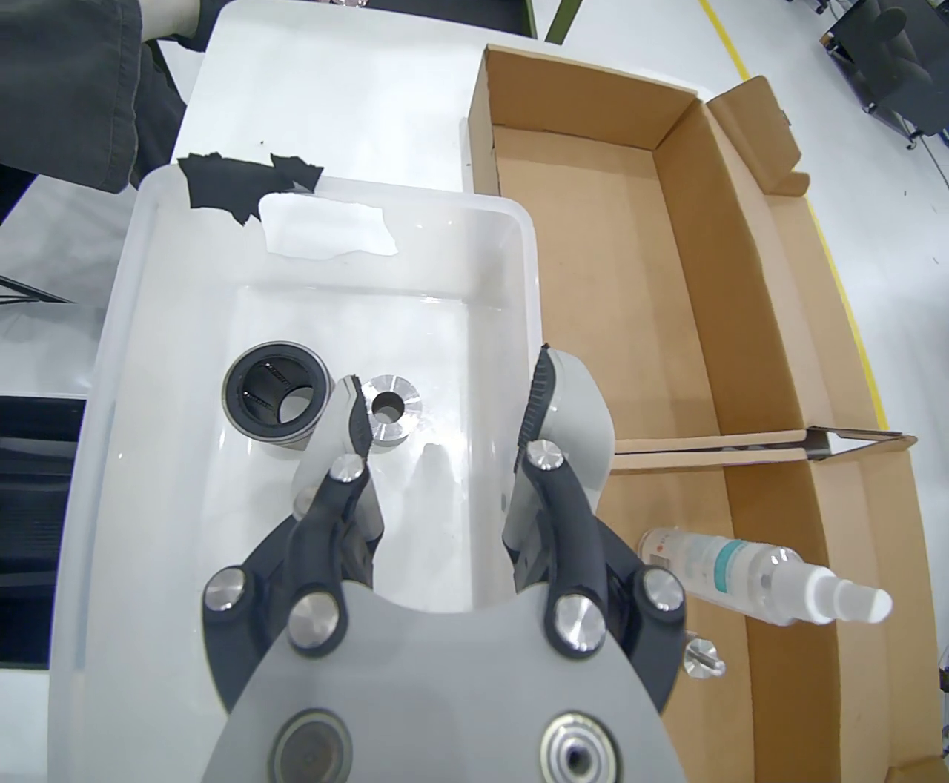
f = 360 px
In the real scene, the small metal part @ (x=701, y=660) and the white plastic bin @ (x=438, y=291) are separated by 29.9 cm, point to point.
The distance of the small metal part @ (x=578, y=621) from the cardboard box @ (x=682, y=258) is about 37.4 cm.
